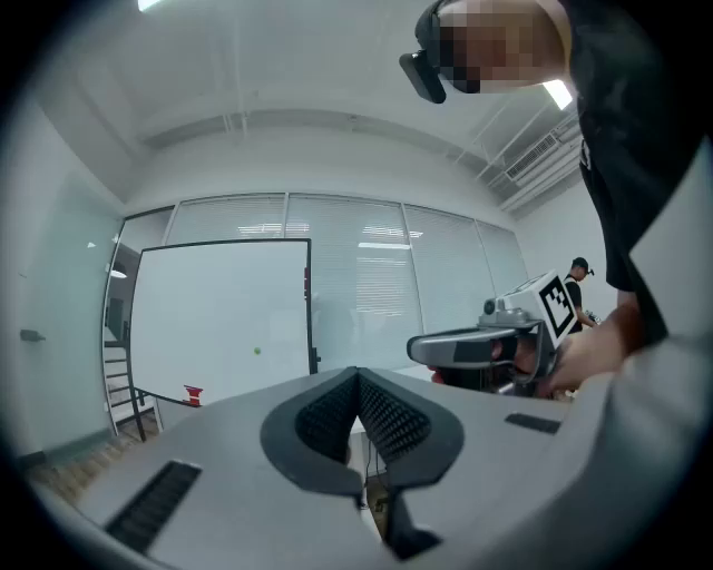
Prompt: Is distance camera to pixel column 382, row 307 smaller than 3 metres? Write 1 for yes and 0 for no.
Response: 1

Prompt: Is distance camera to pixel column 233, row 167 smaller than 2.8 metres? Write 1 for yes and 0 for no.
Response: 1

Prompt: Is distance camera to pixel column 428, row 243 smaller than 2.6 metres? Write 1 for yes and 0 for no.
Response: 1

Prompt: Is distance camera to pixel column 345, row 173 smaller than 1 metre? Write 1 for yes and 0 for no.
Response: 0

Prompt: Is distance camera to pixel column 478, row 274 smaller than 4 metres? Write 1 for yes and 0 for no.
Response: 1

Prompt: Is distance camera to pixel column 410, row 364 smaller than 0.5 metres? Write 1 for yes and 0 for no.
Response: 0

